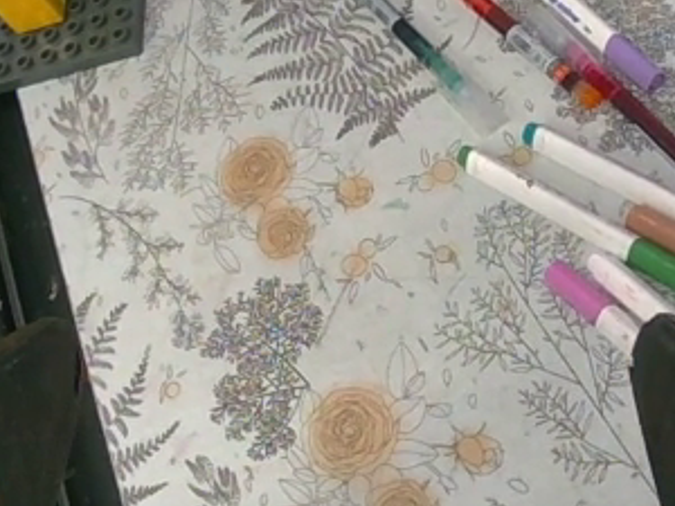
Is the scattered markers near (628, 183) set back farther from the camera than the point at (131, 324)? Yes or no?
no

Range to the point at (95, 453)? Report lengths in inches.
18.2

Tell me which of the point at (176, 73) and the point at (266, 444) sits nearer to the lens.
point at (266, 444)

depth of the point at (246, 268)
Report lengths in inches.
18.5

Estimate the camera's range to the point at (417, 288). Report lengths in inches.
17.1

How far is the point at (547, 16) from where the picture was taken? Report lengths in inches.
18.5

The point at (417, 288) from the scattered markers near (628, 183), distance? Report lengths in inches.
4.0

